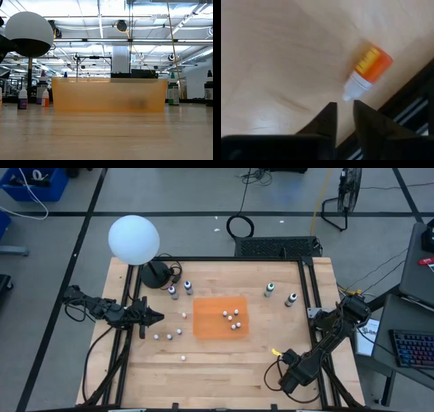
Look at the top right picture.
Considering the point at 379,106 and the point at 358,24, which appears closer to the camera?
the point at 358,24

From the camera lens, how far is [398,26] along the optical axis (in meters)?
0.108

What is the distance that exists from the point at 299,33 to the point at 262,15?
0.90 inches

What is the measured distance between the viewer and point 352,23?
98mm

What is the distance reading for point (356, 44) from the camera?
10.7cm

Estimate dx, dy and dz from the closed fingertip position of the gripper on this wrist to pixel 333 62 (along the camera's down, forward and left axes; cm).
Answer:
(-3.3, 0.2, 0.9)

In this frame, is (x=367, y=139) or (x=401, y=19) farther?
(x=401, y=19)

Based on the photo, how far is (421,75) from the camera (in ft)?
0.422

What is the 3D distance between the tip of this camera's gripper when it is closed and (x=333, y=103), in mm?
15

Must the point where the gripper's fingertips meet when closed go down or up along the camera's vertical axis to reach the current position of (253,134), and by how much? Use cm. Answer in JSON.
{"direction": "down", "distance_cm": 2.9}

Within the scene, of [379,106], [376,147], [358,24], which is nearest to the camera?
[376,147]

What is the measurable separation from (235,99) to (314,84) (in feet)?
0.193

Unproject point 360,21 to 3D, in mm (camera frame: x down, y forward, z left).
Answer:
(-41, 99, -23)

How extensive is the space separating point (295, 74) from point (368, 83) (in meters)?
0.055

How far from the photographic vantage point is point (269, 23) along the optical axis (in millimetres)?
86

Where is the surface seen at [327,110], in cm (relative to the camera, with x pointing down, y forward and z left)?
(1.8, 8.4, 0.0)

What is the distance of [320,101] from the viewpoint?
0.127m

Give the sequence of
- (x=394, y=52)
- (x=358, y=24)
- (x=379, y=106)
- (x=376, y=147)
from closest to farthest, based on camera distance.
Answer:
(x=376, y=147)
(x=358, y=24)
(x=394, y=52)
(x=379, y=106)

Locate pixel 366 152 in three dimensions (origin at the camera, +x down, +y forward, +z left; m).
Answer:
(0.040, 0.078, -0.022)

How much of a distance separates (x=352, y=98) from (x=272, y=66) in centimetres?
7.4

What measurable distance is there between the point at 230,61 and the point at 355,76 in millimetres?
86

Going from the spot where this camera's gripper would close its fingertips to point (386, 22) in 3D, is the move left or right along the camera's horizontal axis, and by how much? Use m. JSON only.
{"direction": "right", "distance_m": 0.030}

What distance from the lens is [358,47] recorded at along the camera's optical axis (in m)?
0.109

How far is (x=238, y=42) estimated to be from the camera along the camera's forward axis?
8.8 centimetres

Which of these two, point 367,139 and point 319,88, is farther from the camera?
point 319,88

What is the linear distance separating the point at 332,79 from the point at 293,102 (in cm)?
3.8

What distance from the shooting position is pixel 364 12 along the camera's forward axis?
0.097 m
